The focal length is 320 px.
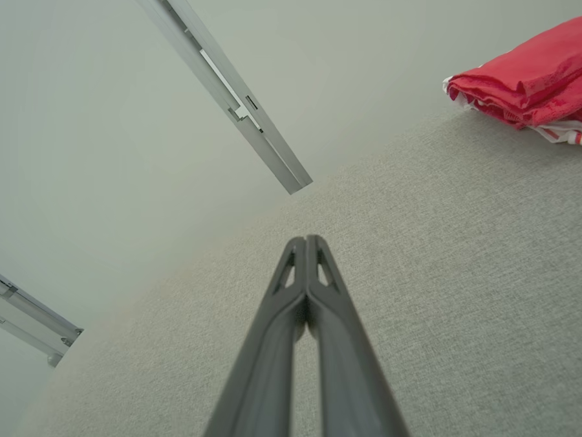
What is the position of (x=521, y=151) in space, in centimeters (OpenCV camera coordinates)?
(19.7, -5.7, 26.7)

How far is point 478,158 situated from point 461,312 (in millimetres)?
162

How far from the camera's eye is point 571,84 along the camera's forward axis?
0.693 ft

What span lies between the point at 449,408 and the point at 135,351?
38.6 centimetres

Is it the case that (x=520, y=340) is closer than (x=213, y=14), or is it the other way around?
(x=520, y=340)

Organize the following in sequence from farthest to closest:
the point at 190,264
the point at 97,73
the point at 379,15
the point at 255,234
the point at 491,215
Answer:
1. the point at 97,73
2. the point at 379,15
3. the point at 190,264
4. the point at 255,234
5. the point at 491,215

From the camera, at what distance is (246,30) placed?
646 mm

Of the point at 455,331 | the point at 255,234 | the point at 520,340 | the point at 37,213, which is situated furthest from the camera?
the point at 37,213

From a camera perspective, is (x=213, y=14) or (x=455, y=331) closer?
(x=455, y=331)

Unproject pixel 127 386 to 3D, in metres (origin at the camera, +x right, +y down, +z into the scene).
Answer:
(-0.189, 0.194, 0.365)

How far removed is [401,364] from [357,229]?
143 millimetres

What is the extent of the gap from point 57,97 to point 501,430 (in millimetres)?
959

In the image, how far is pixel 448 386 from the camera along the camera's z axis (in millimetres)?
176

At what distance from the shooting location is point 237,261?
42.7 centimetres

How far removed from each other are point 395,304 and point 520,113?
6.69 inches

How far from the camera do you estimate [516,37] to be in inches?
24.74

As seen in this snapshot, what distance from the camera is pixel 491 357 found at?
17.3cm

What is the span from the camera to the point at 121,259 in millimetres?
1000

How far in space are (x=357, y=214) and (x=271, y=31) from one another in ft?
1.637

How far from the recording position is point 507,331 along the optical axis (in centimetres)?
17.6

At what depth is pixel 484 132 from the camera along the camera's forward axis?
0.320m

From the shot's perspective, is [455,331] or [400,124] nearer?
[455,331]

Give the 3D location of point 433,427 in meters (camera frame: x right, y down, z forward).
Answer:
(0.077, 0.112, 0.167)
